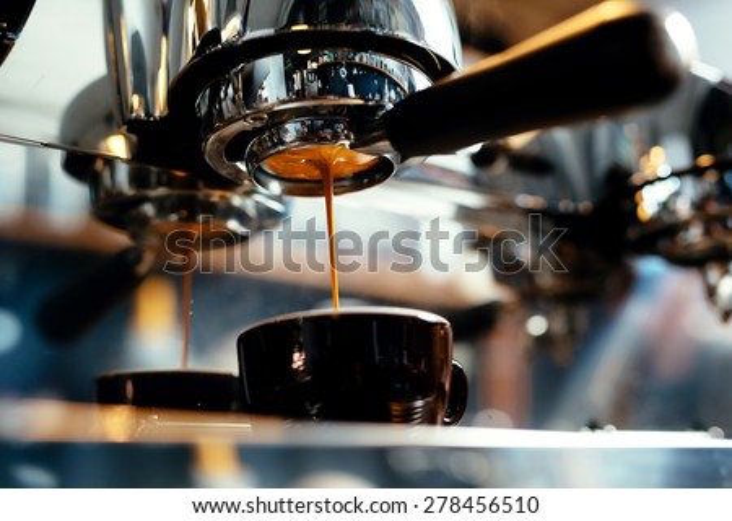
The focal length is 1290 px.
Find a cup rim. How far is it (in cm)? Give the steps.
Location: (350, 313)
Opposite edges: (241, 331), (444, 318)
Apparent span = sqrt((444 - 241)^2 + (331 - 318)^2) = 203 px
Real span: about 8.4 cm
Depth = focal length * real span / apparent span = 1290 * 8.4 / 203 = 53.4 cm
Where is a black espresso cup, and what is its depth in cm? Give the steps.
Location: (353, 367)
Opposite edges: (239, 362), (464, 373)
Apparent span = sqrt((464 - 239)^2 + (373 - 362)^2) = 225 px
Real span: about 9.2 cm
Depth = focal length * real span / apparent span = 1290 * 9.2 / 225 = 52.7 cm
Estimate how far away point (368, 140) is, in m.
0.523
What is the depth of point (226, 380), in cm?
60.8
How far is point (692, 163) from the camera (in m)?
0.774
